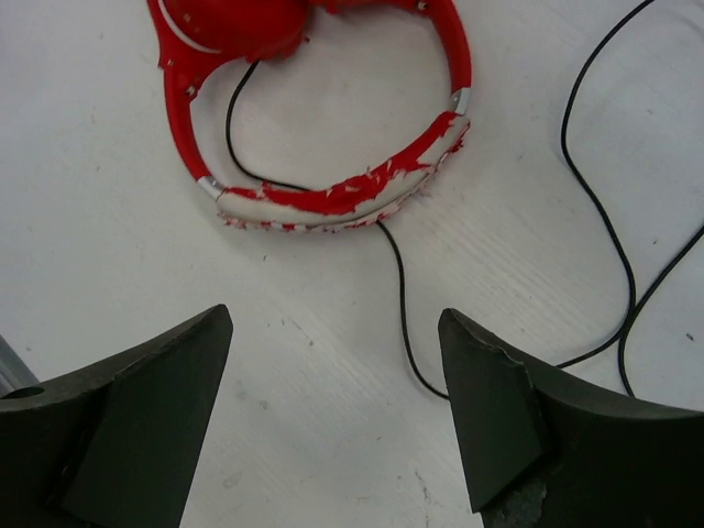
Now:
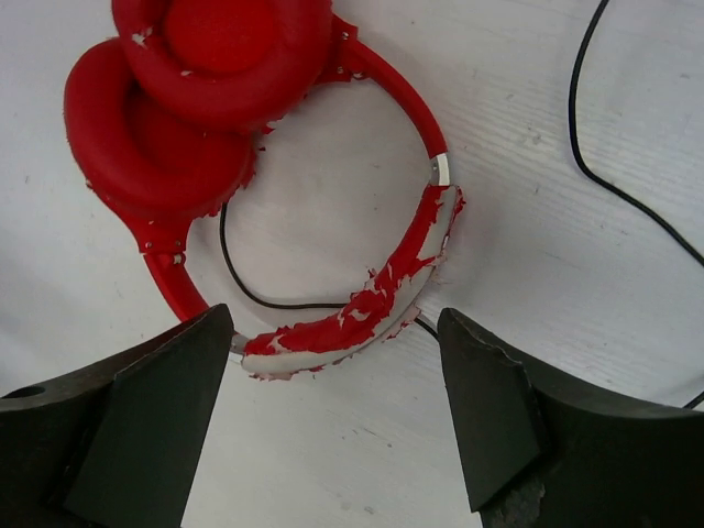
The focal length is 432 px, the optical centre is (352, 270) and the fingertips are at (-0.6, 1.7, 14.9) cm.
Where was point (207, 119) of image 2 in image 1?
out of view
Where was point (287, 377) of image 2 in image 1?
[255, 227]
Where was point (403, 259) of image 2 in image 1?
[403, 158]
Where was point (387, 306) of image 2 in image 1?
[376, 190]
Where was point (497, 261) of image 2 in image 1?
[470, 202]
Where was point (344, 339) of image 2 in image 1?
[327, 206]
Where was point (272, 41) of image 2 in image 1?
out of view
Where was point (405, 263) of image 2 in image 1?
[405, 162]
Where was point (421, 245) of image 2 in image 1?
[423, 152]
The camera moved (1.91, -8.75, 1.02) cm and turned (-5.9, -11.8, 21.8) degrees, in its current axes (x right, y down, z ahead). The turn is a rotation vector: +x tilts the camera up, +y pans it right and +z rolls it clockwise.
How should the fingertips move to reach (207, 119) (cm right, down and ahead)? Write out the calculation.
Match in image 1: out of view, so can't triangulate
Estimated depth ≈ 18.8 cm
Right of the camera = (x - centre x) * depth / focal length = (207 - 352) * 18.8 / 432 = -6.3 cm
Down from the camera = (y - centre y) * depth / focal length = (119 - 270) * 18.8 / 432 = -6.6 cm
From the fingertips = (right, down, depth) - fingertips = (-6.3, -6.6, 18.8) - (-0.6, 1.7, 14.9) = (-5.7, -8.3, 3.9) cm
Between the fingers? no
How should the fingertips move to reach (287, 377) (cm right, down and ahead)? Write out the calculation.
Match in image 1: (255, 227)
Lens distortion: small
Corrected for the turn = (255, 227) rotated by (5.9, 11.8, -21.8) degrees = (326, 206)
Shift in y = 206 - 377 = -171 px
Pixels from centre = 206 - 270 = -64 px
Depth = (focal length * move down - pixels from centre * move ahead) / shift = (432 * (-8.75) - (-64) * 1.02) / (-171) = (-3780 - (-65.28)) / (-171) = -3714.72 / (-171) = 21.7 cm
Right of the camera = (x - centre x) * depth / focal length = (287 - 352) * 21.7 / 432 = -3.3 cm
Down from the camera = (y - centre y) * depth / focal length = (377 - 270) * 21.7 / 432 = 5.4 cm
From the fingertips = (right, down, depth) - fingertips = (-3.3, 5.4, 21.7) - (-0.6, 1.7, 14.9) = (-2.7, 3.7, 6.8) cm
Between the fingers? no
